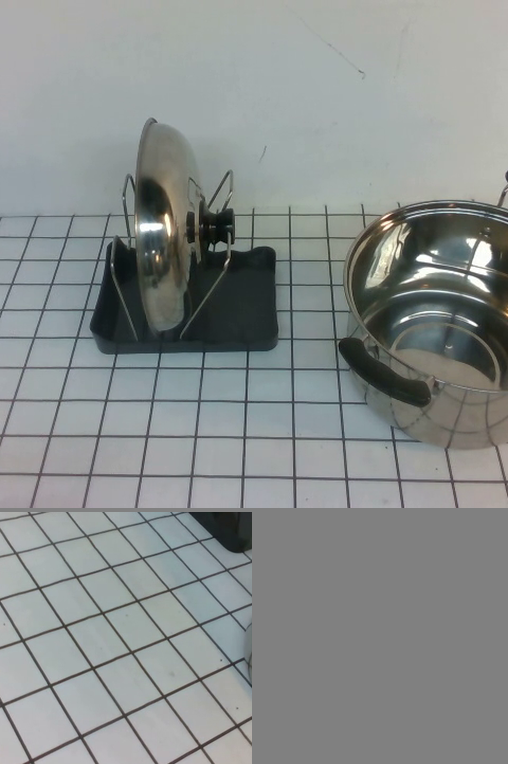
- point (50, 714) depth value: 34.6 centimetres.
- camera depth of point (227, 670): 41.7 centimetres.
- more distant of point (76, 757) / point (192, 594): Point (192, 594).
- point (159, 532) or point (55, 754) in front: Point (55, 754).
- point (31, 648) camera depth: 37.7 centimetres.
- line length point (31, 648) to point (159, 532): 21.3 centimetres.
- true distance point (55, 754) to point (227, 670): 17.3 centimetres.
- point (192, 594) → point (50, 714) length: 19.6 centimetres.
